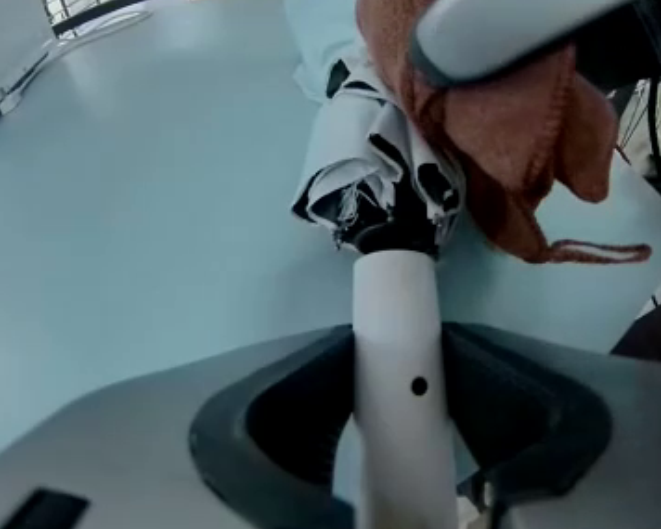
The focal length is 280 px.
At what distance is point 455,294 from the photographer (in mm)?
121

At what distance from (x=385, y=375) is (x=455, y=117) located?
0.272ft

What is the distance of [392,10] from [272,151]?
127 millimetres

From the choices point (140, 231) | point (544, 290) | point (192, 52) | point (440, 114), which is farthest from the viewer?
point (192, 52)

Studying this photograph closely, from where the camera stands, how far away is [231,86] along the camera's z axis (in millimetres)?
215

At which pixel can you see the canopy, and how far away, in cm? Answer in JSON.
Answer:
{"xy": [368, 164], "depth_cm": 9.0}

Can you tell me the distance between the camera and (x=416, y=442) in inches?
3.40

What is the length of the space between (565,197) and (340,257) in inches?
5.87

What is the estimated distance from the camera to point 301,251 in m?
0.136

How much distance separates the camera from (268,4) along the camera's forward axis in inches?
13.80

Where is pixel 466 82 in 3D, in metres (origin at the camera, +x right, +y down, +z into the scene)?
(0.034, -0.046, 0.055)

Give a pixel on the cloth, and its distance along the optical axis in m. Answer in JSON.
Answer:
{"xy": [518, 125], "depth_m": 0.056}

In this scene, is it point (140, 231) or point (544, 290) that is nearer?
point (544, 290)

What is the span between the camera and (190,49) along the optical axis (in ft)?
0.887

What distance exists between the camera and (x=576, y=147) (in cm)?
5.9

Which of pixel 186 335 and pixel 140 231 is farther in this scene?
pixel 140 231

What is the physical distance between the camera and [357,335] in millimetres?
102

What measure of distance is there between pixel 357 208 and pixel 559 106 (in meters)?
0.074

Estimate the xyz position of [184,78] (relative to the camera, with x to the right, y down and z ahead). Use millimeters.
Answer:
(-154, -171, 230)
